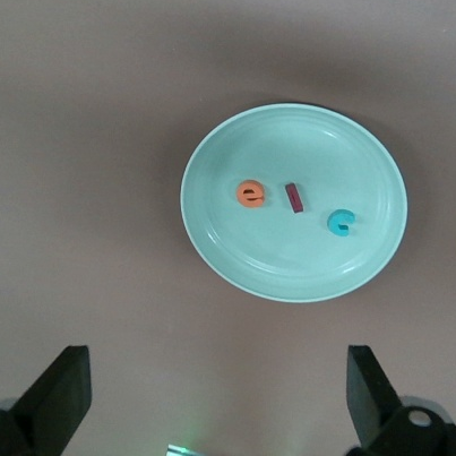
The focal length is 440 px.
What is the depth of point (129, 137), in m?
0.40
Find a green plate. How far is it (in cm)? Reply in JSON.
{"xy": [278, 252], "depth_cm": 42.8}
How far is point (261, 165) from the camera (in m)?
0.39
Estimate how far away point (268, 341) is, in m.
0.49
